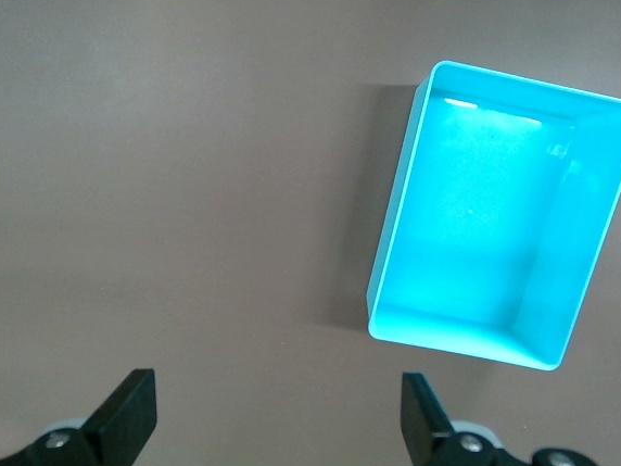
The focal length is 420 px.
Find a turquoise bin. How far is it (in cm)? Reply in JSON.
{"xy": [514, 167], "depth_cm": 56.2}
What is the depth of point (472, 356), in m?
0.611
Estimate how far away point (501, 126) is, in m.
0.552
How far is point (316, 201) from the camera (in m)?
0.568
